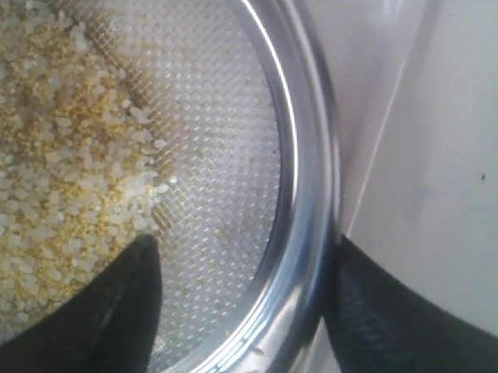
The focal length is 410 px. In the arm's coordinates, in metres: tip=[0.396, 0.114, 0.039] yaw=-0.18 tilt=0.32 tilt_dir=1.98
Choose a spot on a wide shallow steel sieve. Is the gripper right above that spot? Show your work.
Wide shallow steel sieve: pixel (246, 146)
Where the gripper would land: (243, 254)
Error right in the picture ~ 0.001 m
Error up in the picture ~ 0.036 m
Picture right, in the arm's axes = (cos(yaw), sin(yaw)) = (cos(-0.18), sin(-0.18)) = (0.984, -0.179)
Picture up, in the arm's axes = (-sin(yaw), cos(yaw)) = (0.179, 0.984)
Move = error right * picture right + error up * picture up = 0.001 * (0.984, -0.179) + 0.036 * (0.179, 0.984) = (0.007, 0.035) m
Goal = tip + move = (0.396, 0.114) + (0.007, 0.035) = (0.403, 0.149) m
Length of the move = sqrt(0.007**2 + 0.035**2) = 0.036 m
Lined up (within 0.02 m)? 0.036 >= 0.02, so no
